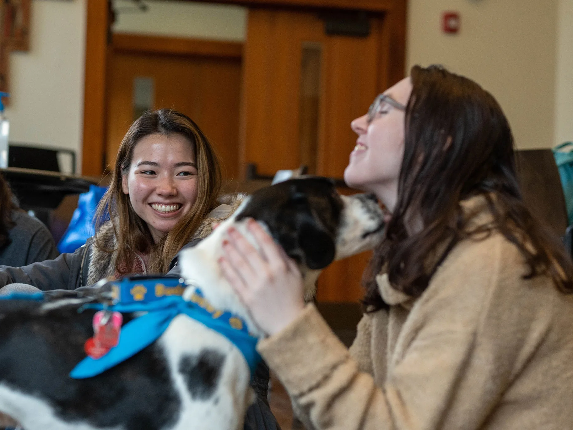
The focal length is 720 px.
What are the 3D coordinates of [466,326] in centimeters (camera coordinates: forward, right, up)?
(109, 27, -17)

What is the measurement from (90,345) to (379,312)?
0.55 m

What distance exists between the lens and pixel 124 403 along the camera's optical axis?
113 cm

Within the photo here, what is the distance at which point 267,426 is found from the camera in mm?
1544

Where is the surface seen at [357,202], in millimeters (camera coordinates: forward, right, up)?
(1308, 130, 22)

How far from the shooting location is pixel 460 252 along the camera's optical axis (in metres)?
1.16

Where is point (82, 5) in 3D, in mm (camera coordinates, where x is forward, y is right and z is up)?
(5273, -1516, 1553)

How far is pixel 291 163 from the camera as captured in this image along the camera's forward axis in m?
5.94

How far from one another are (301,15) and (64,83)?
1976 millimetres

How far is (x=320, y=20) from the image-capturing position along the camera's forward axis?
19.4ft

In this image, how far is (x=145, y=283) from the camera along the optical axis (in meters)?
1.22

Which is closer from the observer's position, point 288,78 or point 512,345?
point 512,345

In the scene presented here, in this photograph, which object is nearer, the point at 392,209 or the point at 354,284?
the point at 392,209

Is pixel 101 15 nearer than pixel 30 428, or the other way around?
pixel 30 428

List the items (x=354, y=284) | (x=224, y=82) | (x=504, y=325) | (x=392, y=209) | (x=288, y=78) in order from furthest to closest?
(x=224, y=82)
(x=288, y=78)
(x=354, y=284)
(x=392, y=209)
(x=504, y=325)

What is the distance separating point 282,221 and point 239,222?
71 millimetres

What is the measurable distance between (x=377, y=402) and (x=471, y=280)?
0.78ft

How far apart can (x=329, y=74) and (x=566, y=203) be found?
2.96 meters

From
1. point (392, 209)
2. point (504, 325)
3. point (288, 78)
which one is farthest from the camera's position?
point (288, 78)

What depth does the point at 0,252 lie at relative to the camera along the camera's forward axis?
2238mm

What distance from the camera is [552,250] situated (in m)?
1.21

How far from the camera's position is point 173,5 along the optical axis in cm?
798

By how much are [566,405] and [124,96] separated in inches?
299
